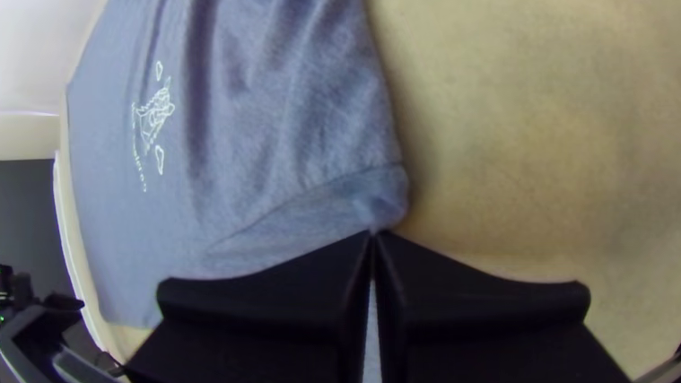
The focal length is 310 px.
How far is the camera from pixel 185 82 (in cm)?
16.6

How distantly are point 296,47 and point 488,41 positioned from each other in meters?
0.08

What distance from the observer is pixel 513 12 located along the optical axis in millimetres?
81

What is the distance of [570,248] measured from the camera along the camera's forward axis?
0.274 ft

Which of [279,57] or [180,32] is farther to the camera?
[180,32]

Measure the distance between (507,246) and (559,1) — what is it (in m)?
0.09

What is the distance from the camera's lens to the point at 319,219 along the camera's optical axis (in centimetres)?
12.5

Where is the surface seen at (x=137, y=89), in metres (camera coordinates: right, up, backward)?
(-0.184, 0.083, -0.220)

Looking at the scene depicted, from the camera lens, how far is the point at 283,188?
5.12 inches

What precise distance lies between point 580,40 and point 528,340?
0.10 m

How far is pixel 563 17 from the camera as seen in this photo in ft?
0.24

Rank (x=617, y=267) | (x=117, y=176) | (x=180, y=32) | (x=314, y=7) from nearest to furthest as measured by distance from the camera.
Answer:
1. (x=617, y=267)
2. (x=314, y=7)
3. (x=180, y=32)
4. (x=117, y=176)

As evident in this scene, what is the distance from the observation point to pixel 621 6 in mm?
59

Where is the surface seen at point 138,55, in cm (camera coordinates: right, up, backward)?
(-19.3, 11.8, -22.1)

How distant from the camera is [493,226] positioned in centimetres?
9.7

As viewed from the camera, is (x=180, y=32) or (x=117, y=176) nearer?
(x=180, y=32)

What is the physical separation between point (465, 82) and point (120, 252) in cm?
37.4

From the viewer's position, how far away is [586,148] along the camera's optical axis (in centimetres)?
7.7

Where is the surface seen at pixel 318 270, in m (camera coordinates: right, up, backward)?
(-0.005, -0.017, -0.065)

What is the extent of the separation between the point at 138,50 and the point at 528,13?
0.30 metres

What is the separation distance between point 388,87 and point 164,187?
17.8cm

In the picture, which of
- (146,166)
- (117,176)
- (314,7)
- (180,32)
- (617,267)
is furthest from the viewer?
(117,176)
